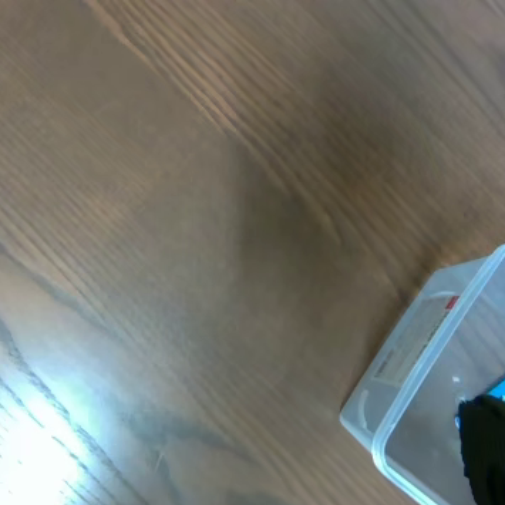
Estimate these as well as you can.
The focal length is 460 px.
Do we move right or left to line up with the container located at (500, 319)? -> Right
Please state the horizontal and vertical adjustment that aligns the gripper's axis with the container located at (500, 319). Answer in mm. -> Right 235 mm, down 162 mm
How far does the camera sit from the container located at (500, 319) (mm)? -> 415 mm
